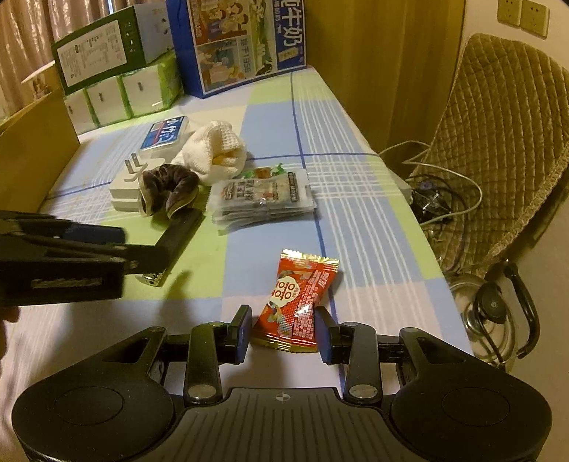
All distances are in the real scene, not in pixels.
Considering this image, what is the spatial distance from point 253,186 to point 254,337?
0.431 feet

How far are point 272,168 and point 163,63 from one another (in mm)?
336

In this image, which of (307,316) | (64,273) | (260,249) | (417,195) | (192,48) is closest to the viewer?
(64,273)

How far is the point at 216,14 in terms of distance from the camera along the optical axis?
0.37m

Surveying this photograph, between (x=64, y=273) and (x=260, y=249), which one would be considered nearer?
(x=64, y=273)

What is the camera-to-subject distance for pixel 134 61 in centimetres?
36.5

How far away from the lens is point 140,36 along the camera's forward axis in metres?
0.33

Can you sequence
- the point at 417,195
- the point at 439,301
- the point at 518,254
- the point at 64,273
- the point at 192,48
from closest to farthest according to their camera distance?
the point at 64,273
the point at 439,301
the point at 192,48
the point at 518,254
the point at 417,195

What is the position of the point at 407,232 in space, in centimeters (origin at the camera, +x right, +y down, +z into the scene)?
(10.5, 0.0, 21.9)

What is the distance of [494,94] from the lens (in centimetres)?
43.7

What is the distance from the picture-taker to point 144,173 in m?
0.22

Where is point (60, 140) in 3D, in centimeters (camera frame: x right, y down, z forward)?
(-37.8, -16.1, 33.1)

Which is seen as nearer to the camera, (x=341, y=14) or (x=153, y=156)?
(x=153, y=156)

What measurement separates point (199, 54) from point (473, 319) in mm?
602

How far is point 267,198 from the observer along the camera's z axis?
0.22 metres

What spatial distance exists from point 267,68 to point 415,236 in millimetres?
482

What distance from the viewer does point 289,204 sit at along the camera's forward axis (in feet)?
0.73

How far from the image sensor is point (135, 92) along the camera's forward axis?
1.332 ft

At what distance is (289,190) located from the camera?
0.23 meters

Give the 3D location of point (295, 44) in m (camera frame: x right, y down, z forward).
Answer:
(0.025, -0.420, 0.514)

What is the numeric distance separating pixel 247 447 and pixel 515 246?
2.326 feet

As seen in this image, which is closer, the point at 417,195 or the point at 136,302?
the point at 136,302

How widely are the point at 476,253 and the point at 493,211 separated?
4.65 inches
